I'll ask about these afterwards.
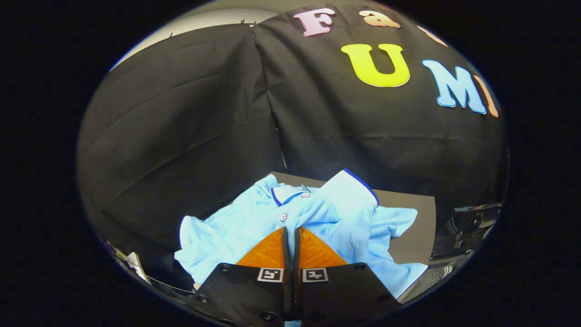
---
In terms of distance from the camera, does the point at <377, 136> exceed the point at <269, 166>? No.
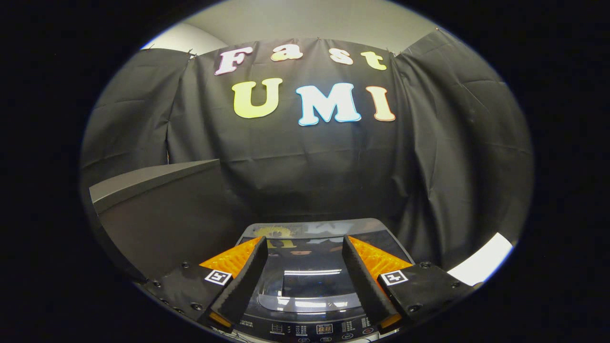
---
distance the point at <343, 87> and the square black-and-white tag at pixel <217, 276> 102.3 cm.
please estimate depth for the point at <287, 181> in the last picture 85.9 cm.
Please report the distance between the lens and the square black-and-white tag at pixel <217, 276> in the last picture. 6.0 cm.
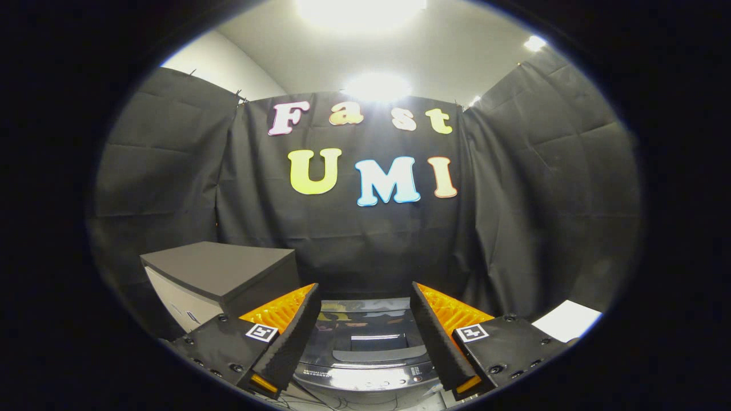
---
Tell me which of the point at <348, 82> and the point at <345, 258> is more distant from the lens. The point at <348, 82>.
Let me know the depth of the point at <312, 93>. 107.3 cm.
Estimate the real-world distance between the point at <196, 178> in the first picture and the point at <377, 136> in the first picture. 88.5 cm.
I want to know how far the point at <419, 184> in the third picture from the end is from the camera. 58.5 cm.
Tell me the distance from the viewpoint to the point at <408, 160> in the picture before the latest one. 81.9 cm.
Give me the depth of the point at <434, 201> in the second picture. 61.8 cm.
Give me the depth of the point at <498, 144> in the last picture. 84.8 cm.
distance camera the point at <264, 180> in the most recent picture 95.7 cm.
